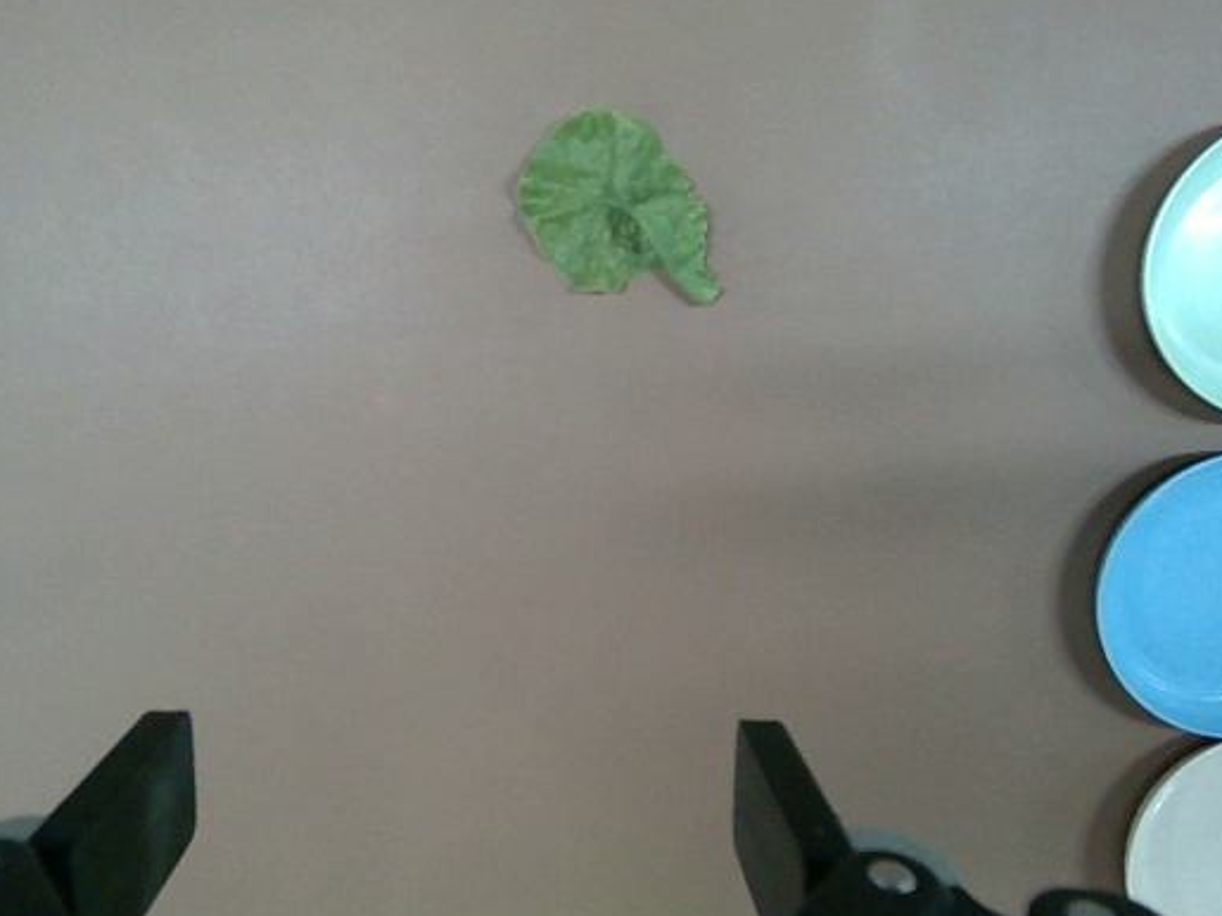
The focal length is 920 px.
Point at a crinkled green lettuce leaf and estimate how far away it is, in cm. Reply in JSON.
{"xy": [608, 205], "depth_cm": 59.1}
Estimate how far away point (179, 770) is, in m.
0.145
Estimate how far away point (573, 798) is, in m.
0.644
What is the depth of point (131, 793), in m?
0.128
